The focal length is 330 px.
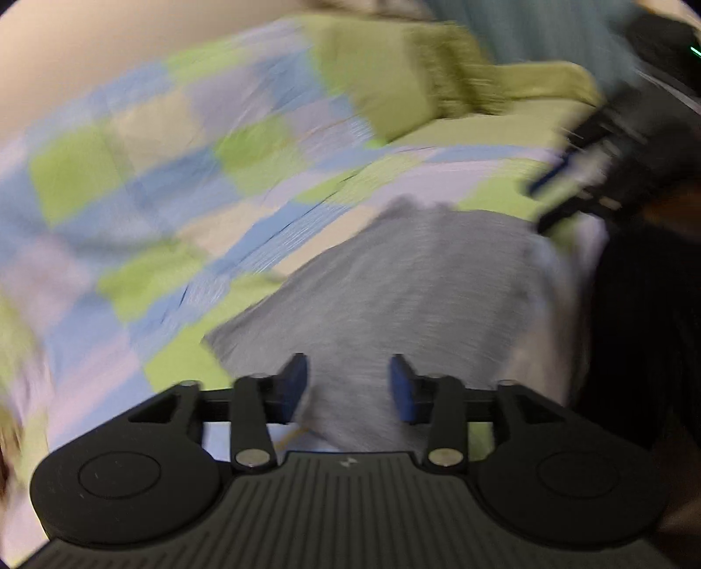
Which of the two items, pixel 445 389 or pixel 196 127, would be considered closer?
pixel 445 389

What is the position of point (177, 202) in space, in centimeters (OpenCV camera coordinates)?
(-32.2, -14.8, 53.2)

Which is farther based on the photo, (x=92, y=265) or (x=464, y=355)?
(x=92, y=265)

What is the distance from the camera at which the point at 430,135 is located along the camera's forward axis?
32.50 inches

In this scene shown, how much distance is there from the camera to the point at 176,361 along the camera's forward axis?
0.272 metres

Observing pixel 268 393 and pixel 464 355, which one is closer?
pixel 268 393

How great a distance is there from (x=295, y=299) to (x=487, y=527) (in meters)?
0.243

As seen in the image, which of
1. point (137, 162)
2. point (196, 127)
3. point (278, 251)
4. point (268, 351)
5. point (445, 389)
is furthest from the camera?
point (196, 127)

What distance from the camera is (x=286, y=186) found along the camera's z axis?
0.640 meters

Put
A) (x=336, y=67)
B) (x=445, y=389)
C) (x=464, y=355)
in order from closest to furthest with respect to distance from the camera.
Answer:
(x=445, y=389) → (x=464, y=355) → (x=336, y=67)

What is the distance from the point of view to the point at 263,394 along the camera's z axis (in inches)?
3.67

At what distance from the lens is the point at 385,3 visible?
934 millimetres

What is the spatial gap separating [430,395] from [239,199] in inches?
23.69

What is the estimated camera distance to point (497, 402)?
0.080 metres

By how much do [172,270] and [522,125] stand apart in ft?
2.901

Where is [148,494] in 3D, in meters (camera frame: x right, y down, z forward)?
(-0.036, 0.038, 0.041)

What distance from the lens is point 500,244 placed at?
23.9 cm

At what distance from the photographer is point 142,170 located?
487mm

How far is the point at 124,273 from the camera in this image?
0.451 m

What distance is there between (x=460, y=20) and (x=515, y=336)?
5.571 feet

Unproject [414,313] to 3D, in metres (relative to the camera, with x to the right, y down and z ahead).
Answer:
(0.040, 0.020, 0.208)

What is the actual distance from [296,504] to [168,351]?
0.305 metres

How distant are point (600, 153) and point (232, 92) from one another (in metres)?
0.684
